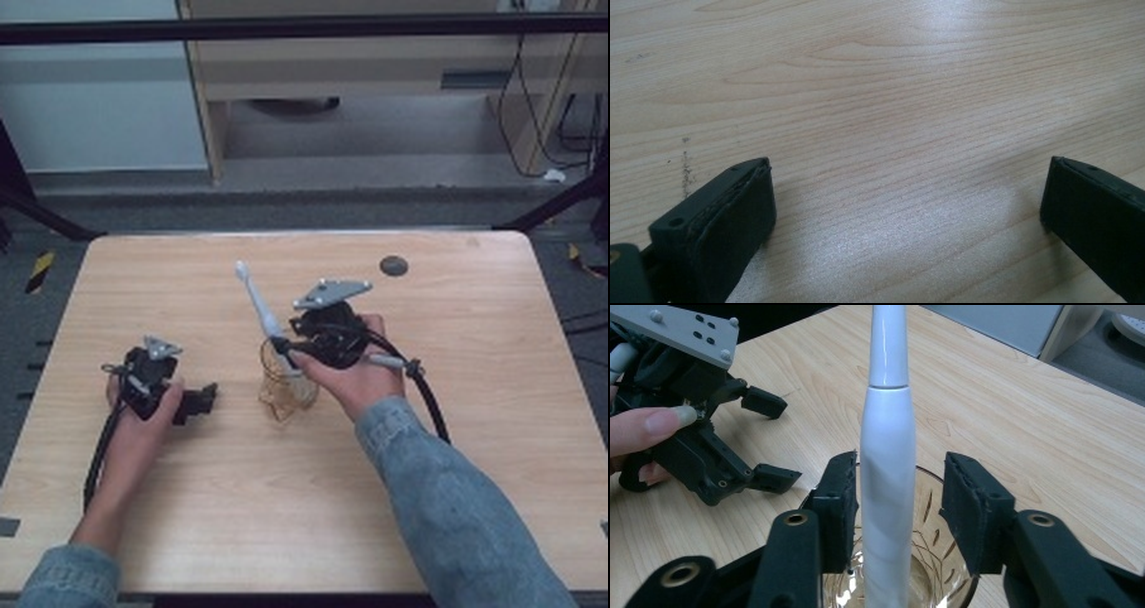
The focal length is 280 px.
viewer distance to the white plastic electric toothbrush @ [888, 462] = 8.8 cm
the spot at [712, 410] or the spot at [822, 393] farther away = the spot at [822, 393]
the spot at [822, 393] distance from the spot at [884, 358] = 24.9 cm
